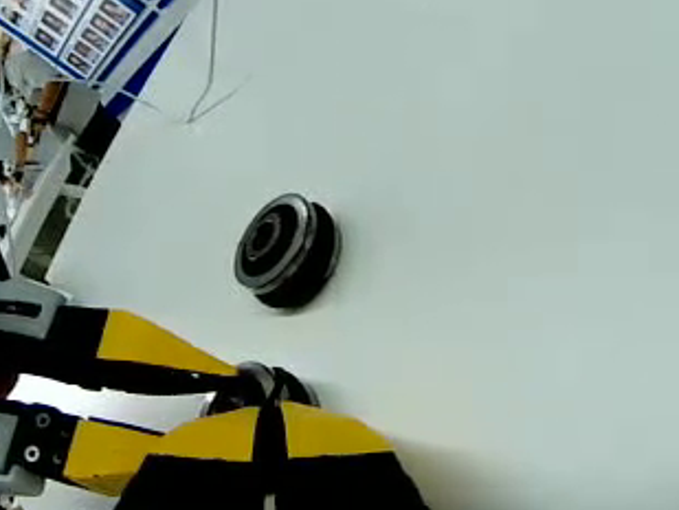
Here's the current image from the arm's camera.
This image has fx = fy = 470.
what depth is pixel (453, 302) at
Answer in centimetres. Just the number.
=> 13
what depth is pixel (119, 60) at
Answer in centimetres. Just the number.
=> 284
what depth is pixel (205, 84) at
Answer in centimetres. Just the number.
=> 44
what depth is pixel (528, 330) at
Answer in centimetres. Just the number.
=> 11
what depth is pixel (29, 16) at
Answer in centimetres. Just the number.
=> 247
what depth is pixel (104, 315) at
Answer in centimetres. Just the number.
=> 14
